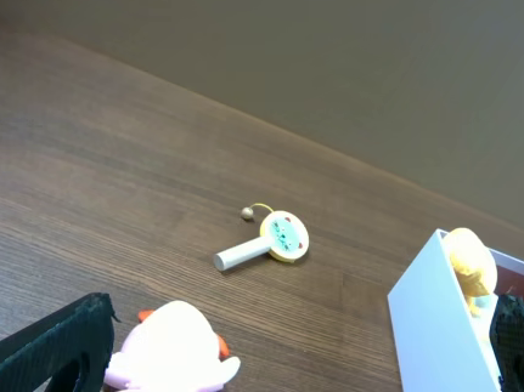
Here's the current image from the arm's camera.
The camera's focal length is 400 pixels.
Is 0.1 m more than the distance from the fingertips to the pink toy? no
